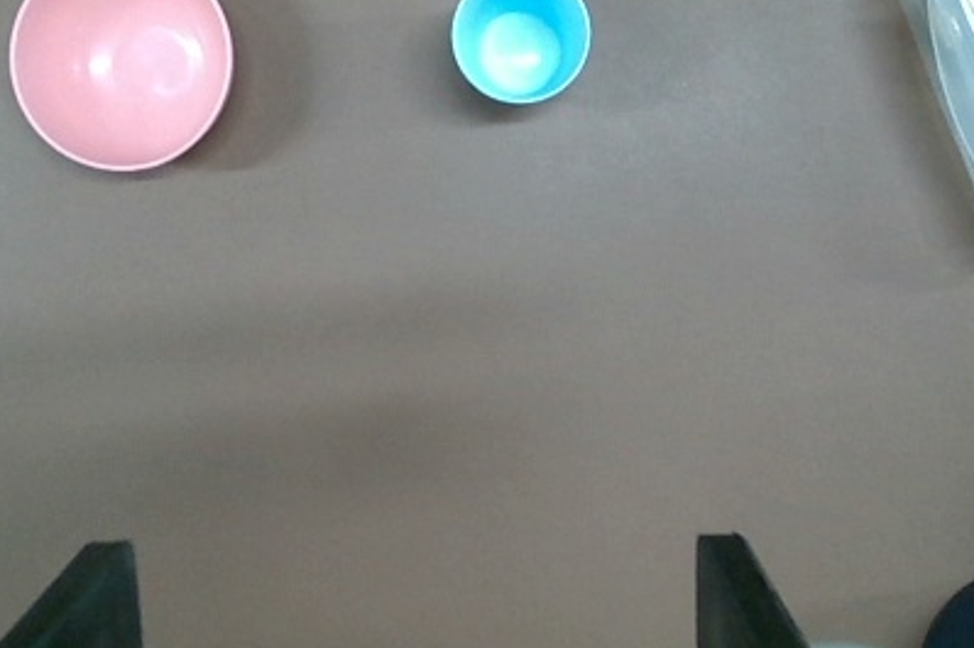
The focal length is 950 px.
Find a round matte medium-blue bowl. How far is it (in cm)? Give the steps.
Pixel: (522, 23)
Edges: (453, 35), (591, 35)
Span in pixels = 591 - 453 = 138 px
Physical span ≈ 8.3 cm
Depth = focal length × physical span / span in pixels = 950 × 8.3 / 138 = 57.1 cm
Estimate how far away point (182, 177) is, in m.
0.617
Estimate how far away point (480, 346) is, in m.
0.612
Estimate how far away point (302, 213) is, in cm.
61.5
